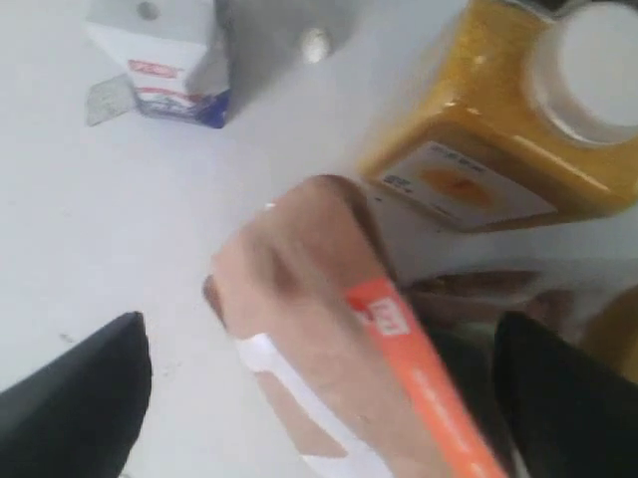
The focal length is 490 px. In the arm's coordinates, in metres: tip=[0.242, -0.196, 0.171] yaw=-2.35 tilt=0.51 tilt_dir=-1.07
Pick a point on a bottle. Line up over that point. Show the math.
Bottle: pixel (498, 130)
Going straight down, the gripper lands at: (276, 309)
Error right in the image: about 0.068 m
Error up in the image: about 0.068 m
Image right, in the arm's axes = (cos(yaw), sin(yaw)) = (cos(-2.35), sin(-2.35)) = (-0.703, -0.711)
Image up, in the arm's axes = (-sin(yaw), cos(yaw)) = (0.711, -0.703)
Move = error right * image right + error up * image up = 0.068 * (-0.703, -0.711) + 0.068 * (0.711, -0.703) = (0.001, -0.096) m
Goal = tip + move = (0.242, -0.196) + (0.001, -0.096) = (0.243, -0.292) m
Distance to move = sqrt(0.001^2 + (-0.096)^2) = 0.096 m
Lined up to begin with (within 0.02 m)? 0.096 >= 0.02, so no
